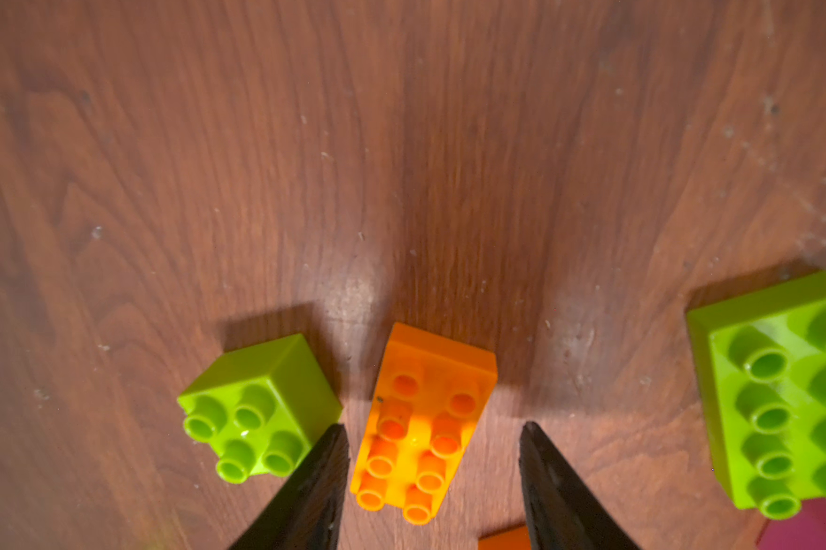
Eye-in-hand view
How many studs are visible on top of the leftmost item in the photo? There are four studs on top of it.
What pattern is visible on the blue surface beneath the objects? The surface is brown rather than blue, and it shows a wood-grain pattern.
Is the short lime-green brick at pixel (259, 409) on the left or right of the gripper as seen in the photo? left
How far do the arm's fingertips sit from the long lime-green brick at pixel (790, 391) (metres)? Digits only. 0.09
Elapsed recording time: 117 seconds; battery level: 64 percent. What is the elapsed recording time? The elapsed recording time is 117 seconds.
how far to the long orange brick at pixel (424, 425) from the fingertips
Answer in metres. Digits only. 0.01
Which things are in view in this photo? Lime-green and orange toy bricks, part of a magenta object, two dark gripper fingers, and a wooden surface
